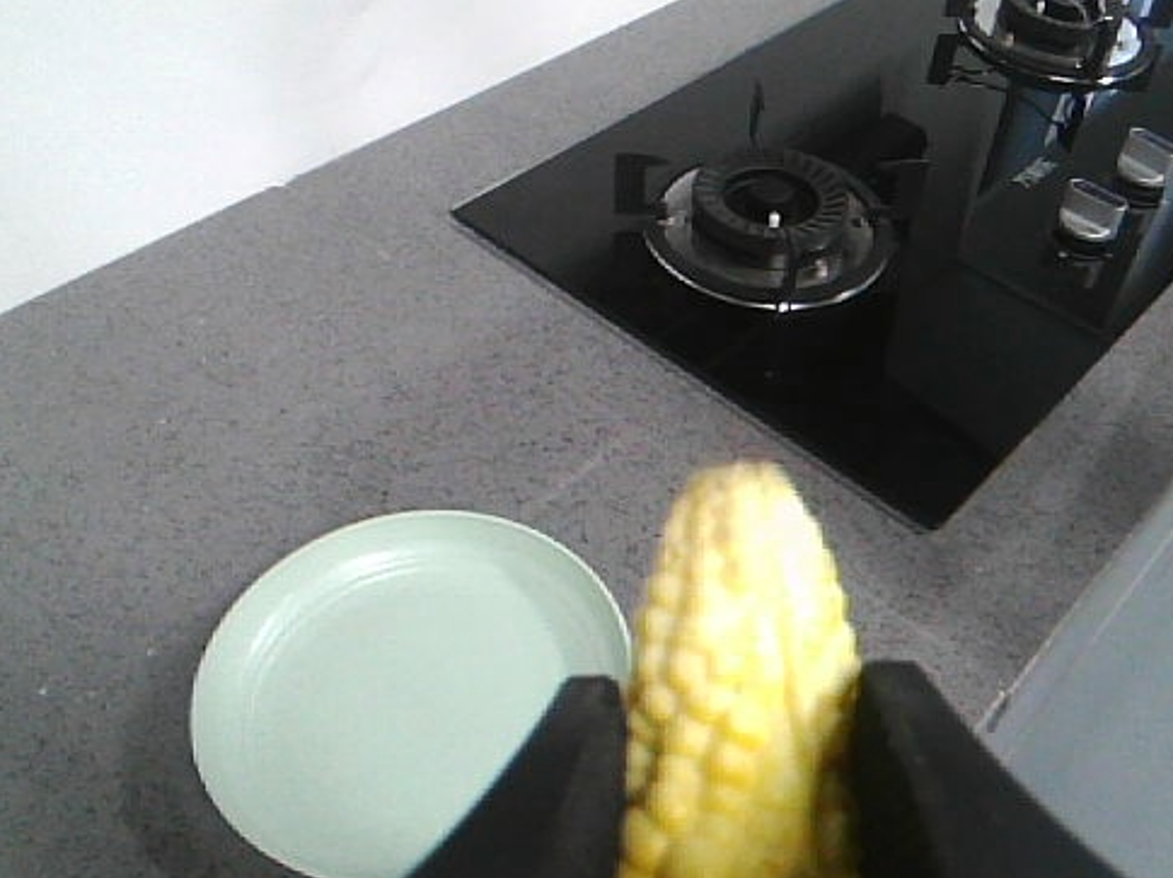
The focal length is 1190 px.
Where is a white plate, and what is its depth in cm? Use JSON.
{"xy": [373, 680], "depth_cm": 55.7}
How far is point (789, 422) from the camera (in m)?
0.701
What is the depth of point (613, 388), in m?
0.710
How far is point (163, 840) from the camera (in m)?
0.507
